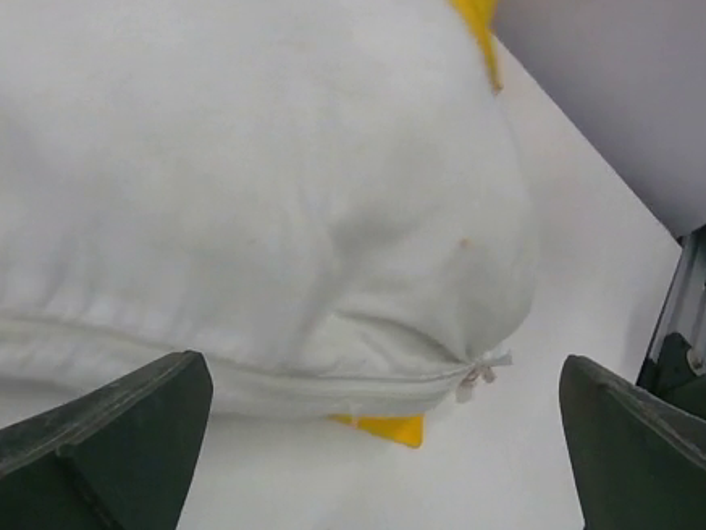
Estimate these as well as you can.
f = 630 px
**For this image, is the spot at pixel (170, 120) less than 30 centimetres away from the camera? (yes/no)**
Yes

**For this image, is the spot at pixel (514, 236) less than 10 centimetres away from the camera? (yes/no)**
No

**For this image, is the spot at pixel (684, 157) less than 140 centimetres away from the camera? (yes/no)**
Yes

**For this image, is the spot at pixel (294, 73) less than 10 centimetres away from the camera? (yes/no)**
No

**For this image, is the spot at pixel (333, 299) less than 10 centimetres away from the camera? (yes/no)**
No

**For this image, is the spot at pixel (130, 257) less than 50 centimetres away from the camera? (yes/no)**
Yes

